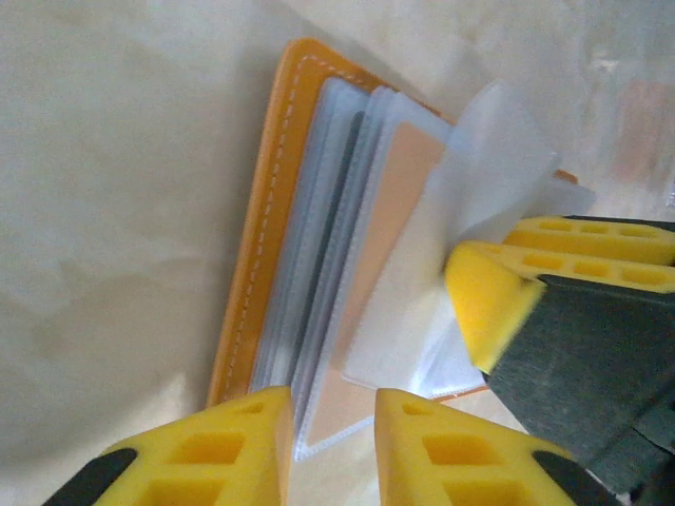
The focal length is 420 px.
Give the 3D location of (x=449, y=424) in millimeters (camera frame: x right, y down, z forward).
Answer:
(21, 29, 72)

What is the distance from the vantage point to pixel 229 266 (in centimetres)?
9.6

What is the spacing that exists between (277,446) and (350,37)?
0.090 metres

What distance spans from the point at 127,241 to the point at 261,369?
0.143ft

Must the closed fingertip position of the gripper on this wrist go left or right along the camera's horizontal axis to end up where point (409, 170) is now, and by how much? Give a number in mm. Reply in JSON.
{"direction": "right", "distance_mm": 20}

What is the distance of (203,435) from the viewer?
0.230 feet

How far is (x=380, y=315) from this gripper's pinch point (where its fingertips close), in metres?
0.033

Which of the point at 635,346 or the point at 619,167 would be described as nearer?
the point at 635,346

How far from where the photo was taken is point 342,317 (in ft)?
0.349

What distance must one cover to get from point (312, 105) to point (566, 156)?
15.2 centimetres

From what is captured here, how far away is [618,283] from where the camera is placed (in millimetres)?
99

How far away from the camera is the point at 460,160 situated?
123mm

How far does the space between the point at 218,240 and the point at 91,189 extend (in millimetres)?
27

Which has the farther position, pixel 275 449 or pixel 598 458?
pixel 598 458

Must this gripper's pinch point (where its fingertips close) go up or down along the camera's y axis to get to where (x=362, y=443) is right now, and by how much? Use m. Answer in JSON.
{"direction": "down", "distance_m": 0.035}

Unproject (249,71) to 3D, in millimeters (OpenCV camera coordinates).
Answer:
(-17, -38, 85)

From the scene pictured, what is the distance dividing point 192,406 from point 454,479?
6.7 centimetres

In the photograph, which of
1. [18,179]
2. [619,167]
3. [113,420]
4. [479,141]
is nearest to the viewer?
[18,179]

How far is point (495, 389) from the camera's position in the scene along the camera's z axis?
0.389 feet

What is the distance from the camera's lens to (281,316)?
0.324 ft

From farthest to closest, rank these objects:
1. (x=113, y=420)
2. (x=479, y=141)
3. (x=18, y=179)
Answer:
(x=479, y=141)
(x=113, y=420)
(x=18, y=179)

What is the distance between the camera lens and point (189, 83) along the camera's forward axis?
79 millimetres

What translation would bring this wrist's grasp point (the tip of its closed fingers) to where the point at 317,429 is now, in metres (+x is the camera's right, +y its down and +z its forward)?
(-0.004, 0.013, 0.019)

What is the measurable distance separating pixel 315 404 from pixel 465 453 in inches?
1.86

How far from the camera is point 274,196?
0.299 ft

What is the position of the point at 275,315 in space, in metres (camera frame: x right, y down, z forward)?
(-0.013, 0.014, 0.099)

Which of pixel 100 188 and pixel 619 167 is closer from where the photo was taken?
pixel 100 188
